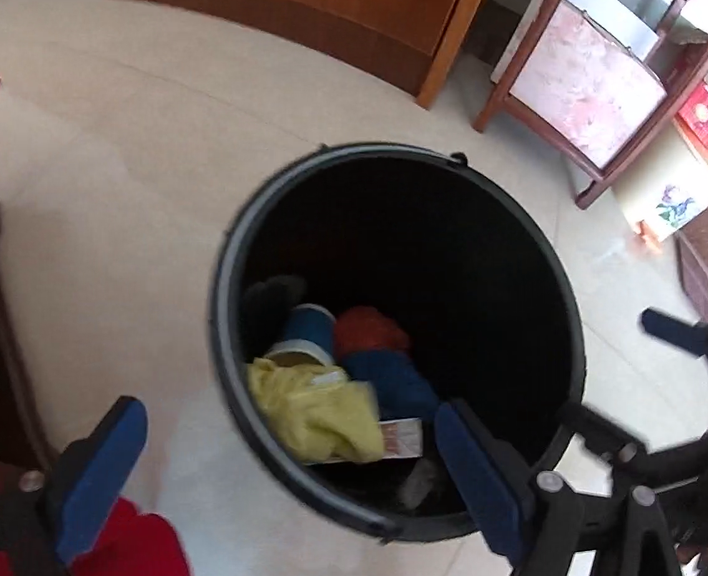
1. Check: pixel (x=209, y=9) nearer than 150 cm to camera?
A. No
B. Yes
B
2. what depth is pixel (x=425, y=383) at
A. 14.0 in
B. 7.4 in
A
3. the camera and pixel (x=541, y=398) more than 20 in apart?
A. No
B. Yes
A
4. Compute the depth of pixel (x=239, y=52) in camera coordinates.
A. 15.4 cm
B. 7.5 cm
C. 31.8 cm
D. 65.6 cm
D
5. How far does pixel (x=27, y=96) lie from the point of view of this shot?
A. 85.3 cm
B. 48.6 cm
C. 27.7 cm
B
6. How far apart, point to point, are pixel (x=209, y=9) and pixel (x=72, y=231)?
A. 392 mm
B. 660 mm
B
